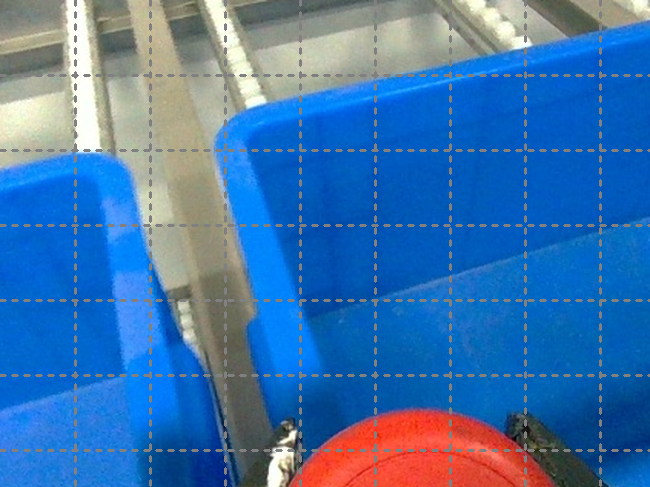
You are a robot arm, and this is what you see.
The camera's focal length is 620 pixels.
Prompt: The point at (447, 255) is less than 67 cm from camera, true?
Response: yep

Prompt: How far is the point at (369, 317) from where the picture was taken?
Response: 40.9 cm or so.

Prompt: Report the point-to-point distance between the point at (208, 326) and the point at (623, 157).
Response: They're about 28.7 cm apart.

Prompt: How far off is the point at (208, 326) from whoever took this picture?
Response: 38.8 cm, roughly.

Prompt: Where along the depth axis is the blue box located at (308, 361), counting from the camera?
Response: Looks like 20.8 cm.

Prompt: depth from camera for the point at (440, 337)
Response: Depth: 39.7 cm.

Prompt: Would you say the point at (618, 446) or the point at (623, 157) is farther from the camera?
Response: The point at (623, 157) lies farther out.

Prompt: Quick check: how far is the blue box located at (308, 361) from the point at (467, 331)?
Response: It's about 21.6 cm.

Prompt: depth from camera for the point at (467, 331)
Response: Roughly 39.9 cm from the viewpoint.

